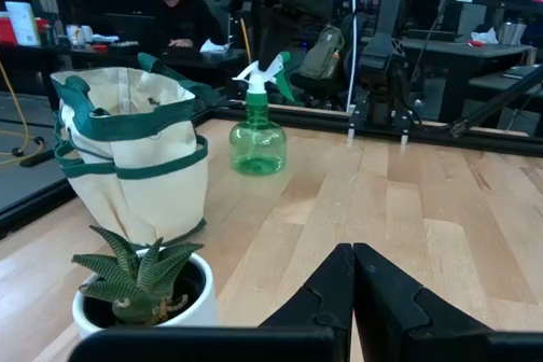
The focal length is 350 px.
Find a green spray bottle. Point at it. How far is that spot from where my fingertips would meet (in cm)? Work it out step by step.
Where the fingertips would meet: pixel (349, 258), depth ≈ 11.0 cm
Green spray bottle: pixel (258, 135), depth ≈ 50.1 cm
Ahead = object depth - fingertip depth = 50.1 - 11.0 = 39.1 cm
Right of the fingertips ≈ -9.6 cm
Down from the fingertips ≈ -10.8 cm
Straight-line distance = √(ahead² + right² + down²) = √(39.1² + (-9.6)² + (-10.8)²) = 41.7 cm
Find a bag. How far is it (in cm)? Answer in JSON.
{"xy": [128, 149], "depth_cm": 25.9}
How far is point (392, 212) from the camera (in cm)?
46.1
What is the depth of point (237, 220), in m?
0.419
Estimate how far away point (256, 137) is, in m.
0.500
